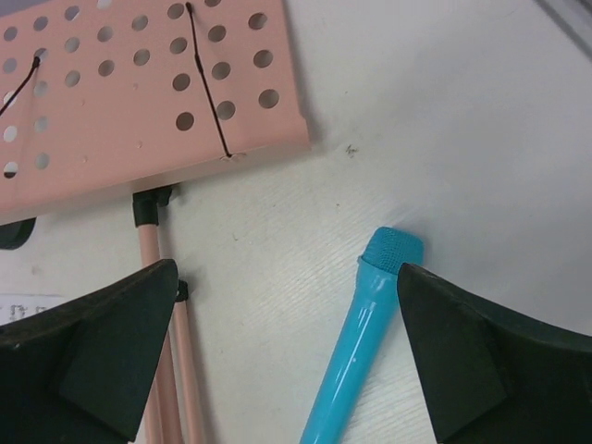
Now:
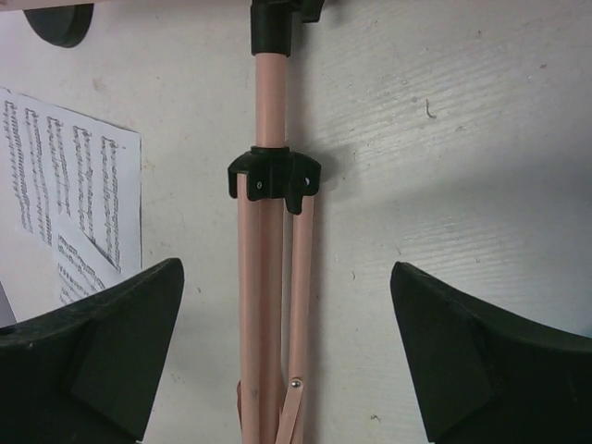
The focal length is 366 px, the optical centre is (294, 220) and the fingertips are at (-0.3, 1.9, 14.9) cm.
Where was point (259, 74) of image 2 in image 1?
[141, 237]
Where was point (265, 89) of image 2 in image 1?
[145, 244]
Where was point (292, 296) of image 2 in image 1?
[182, 379]
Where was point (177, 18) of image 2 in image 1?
[92, 216]
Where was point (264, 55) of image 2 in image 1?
[142, 226]
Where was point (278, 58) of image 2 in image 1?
[151, 226]
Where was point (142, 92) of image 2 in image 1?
[69, 266]
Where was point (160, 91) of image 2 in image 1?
[82, 263]
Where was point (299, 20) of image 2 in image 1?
[160, 206]
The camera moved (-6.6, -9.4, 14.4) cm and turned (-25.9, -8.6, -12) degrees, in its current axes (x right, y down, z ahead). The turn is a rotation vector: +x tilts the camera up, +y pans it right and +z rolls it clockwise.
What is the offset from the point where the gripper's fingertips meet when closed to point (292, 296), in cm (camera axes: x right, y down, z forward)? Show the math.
In image 1: (182, 379)
Lens distortion: small
Without the rotation = (182, 379) rotated by (25.9, 8.6, 12) degrees = (235, 185)
Parallax in y = 185 - 296 = -111 px
Pixels from centre = 185 - 220 = -35 px
Depth = (focal length * move down - pixels from centre * move ahead) / parallax = (366 * (-9.4) - (-35) * 14.4) / (-111) = (-3440.4 - (-504)) / (-111) = -2936.4 / (-111) = 26.5 cm
Right of the camera = (x - centre x) * depth / focal length = (292 - 294) * 26.5 / 366 = -0.1 cm
Down from the camera = (y - centre y) * depth / focal length = (296 - 220) * 26.5 / 366 = 5.5 cm
From the fingertips = (right, down, depth) - fingertips = (-0.1, 5.5, 26.5) - (-0.3, 1.9, 14.9) = (0.2, 3.6, 11.6) cm
Would closing now pinch that exact spot? no
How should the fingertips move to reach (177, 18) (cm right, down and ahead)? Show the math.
In image 1: (92, 216)
Lens distortion: small, but the shift is too small to rely on once the turn is undone
Depth ~ 28.2 cm
Right of the camera ~ -9.2 cm
Down from the camera ~ -15.9 cm
From the fingertips = (right, down, depth) - fingertips = (-9.2, -15.9, 28.2) - (-0.3, 1.9, 14.9) = (-8.9, -17.8, 13.3) cm
Would closing now pinch that exact spot? no
